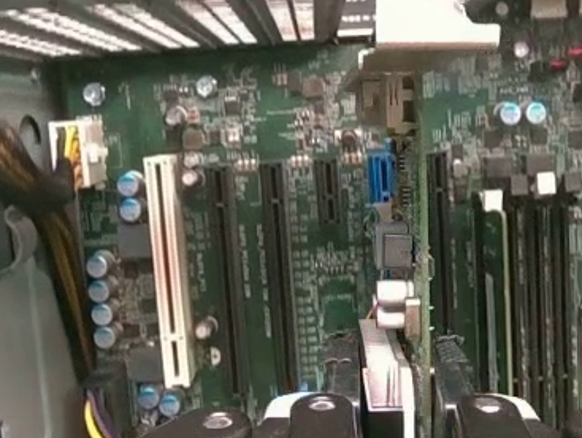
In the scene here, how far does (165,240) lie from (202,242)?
0.016 metres

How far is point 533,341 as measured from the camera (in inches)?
9.52

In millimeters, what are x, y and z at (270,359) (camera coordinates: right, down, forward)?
(-8, 55, 251)

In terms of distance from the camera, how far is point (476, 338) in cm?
24.5

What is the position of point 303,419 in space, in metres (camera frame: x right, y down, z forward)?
(0.002, 0.033, 0.107)

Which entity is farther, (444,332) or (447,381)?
(444,332)

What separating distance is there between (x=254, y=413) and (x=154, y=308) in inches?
2.25

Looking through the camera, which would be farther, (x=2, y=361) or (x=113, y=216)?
(x=113, y=216)

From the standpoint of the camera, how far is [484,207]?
0.222 m

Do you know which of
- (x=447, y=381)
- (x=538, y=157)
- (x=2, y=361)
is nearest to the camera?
(x=447, y=381)

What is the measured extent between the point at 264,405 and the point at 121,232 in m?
0.087

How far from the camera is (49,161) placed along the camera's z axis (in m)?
0.238

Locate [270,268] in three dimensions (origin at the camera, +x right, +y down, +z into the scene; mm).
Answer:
(-7, 19, 245)

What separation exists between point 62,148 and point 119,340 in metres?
0.081

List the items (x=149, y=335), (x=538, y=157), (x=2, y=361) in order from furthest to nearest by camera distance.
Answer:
(x=149, y=335)
(x=538, y=157)
(x=2, y=361)

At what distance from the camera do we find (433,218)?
9.19 inches

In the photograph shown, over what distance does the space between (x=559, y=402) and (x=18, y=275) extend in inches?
8.12

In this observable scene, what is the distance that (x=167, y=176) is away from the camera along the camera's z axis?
0.230 m

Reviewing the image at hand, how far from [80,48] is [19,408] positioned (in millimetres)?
118

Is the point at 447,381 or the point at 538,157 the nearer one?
the point at 447,381

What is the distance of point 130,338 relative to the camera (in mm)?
253

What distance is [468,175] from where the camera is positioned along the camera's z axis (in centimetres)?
23.7

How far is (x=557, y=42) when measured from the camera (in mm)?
226
